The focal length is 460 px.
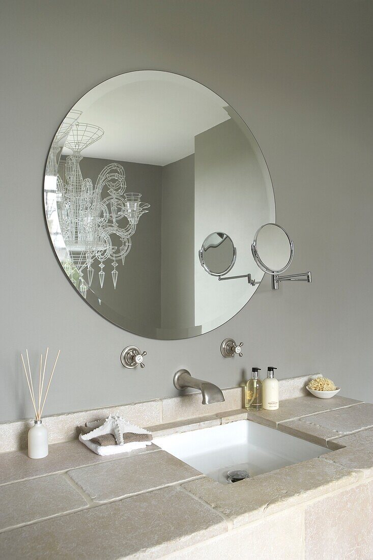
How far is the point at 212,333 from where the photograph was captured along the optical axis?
1825 millimetres

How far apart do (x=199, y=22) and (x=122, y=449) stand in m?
1.60

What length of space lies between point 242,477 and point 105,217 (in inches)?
38.6

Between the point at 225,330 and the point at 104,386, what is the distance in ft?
1.80

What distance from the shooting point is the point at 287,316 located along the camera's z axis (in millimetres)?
2080

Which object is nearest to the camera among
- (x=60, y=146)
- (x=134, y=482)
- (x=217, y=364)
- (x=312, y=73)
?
(x=134, y=482)

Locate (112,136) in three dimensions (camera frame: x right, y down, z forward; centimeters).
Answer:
(-25, -49, 158)

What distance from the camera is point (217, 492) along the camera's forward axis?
3.67 ft

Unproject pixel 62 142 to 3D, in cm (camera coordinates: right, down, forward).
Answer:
(-40, -44, 148)

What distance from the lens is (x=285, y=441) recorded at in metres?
1.64

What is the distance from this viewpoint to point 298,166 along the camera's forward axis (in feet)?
7.01

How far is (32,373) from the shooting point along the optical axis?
143cm

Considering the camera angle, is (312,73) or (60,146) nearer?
(60,146)

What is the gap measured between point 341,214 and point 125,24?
1320 millimetres

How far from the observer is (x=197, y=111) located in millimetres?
1771

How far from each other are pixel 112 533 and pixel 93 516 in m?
0.08

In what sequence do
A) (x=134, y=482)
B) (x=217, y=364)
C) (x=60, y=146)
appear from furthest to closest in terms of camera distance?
(x=217, y=364) → (x=60, y=146) → (x=134, y=482)

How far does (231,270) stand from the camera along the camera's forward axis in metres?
1.87

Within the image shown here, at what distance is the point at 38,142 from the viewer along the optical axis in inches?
57.2

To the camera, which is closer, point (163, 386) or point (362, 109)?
point (163, 386)

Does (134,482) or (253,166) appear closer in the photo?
(134,482)

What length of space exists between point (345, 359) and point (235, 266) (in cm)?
85

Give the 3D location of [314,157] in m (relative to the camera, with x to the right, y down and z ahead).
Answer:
(0.61, -0.58, 2.20)
